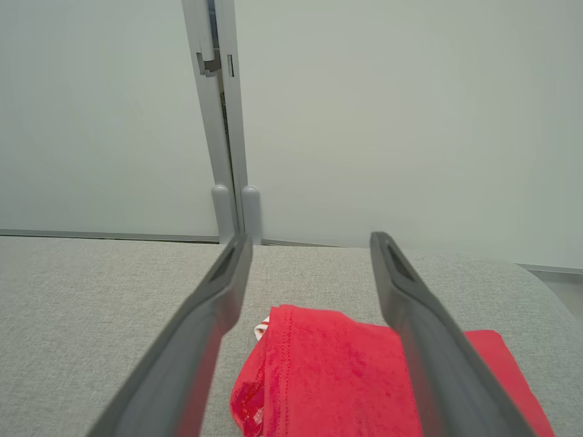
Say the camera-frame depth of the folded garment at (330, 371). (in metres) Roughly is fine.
The folded garment at (330, 371) sits about 0.21 metres away.
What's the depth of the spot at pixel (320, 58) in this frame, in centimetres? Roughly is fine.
50 centimetres from the camera.
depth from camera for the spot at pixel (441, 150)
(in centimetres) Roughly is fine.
About 62 centimetres from the camera.
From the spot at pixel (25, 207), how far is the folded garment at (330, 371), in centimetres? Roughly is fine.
It's about 84 centimetres.
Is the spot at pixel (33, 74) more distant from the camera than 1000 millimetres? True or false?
false
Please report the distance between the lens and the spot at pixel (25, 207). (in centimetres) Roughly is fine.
Estimated at 71 centimetres.
